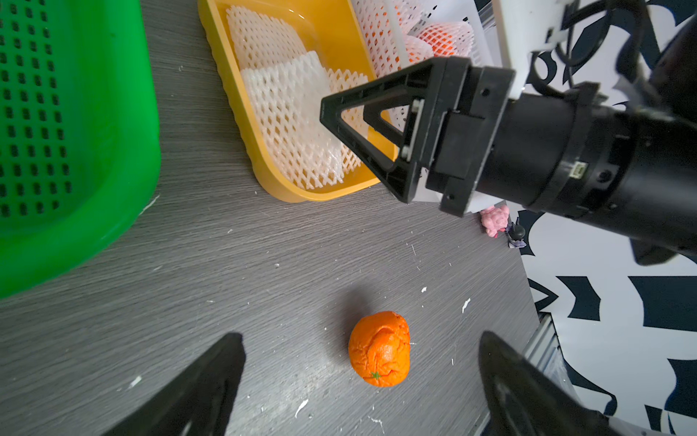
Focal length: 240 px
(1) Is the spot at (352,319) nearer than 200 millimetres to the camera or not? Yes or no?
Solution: No
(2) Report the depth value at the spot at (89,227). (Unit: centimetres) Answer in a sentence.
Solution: Seen from the camera, the spot at (89,227) lies at a depth of 10.4 centimetres.
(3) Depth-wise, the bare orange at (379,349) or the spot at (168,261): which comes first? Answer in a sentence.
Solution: The nearer to the camera, of the bare orange at (379,349) and the spot at (168,261), is the spot at (168,261).
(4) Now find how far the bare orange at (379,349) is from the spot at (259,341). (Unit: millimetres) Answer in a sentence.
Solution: A straight line from the spot at (259,341) to the bare orange at (379,349) would be 110 millimetres long.
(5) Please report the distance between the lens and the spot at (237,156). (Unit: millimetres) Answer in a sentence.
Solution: The depth of the spot at (237,156) is 239 millimetres.
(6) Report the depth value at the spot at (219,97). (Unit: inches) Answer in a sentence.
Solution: In camera coordinates, the spot at (219,97) has a depth of 9.4 inches.
